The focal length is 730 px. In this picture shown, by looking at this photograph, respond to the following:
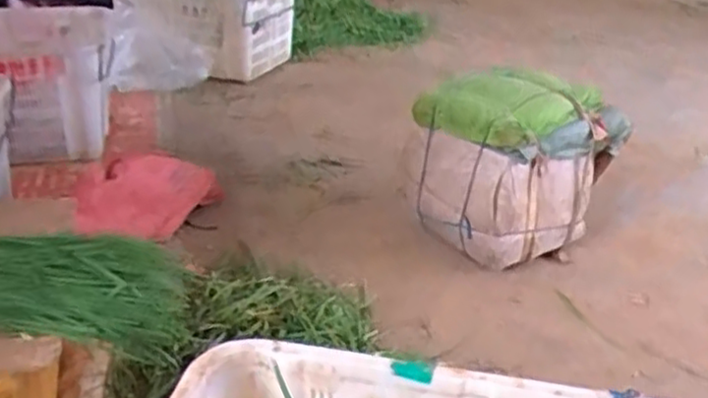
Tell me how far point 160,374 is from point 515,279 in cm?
78.0

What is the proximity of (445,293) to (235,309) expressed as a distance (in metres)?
0.491

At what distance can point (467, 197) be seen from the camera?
164.0cm

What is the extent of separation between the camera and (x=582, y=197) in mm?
1700

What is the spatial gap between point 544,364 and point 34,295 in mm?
960

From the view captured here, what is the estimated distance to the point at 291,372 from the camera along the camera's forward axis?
2.919 ft

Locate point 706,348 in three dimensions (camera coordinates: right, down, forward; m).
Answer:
(0.700, 0.296, 1.452)

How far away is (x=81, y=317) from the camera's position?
93.9cm

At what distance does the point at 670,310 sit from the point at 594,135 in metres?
0.408

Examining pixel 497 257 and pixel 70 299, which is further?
pixel 497 257

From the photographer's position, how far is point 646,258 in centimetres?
172.5

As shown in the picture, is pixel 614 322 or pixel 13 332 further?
pixel 614 322

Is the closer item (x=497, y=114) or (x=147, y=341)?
(x=147, y=341)

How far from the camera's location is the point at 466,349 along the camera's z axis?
1.433m

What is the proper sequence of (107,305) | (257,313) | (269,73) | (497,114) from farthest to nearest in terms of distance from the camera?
(269,73) → (497,114) → (257,313) → (107,305)

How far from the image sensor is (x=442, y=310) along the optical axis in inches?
62.81

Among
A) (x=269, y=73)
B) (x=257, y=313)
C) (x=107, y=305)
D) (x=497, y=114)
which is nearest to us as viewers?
(x=107, y=305)

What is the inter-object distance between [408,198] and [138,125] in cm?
95.9

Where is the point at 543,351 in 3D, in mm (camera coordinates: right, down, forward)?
(383, 307, 1479)

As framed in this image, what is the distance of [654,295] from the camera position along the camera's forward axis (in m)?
1.587

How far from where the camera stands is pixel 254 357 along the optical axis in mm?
890

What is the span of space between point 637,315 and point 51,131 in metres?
1.662

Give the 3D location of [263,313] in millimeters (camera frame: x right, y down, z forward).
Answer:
(-174, 220, 1403)
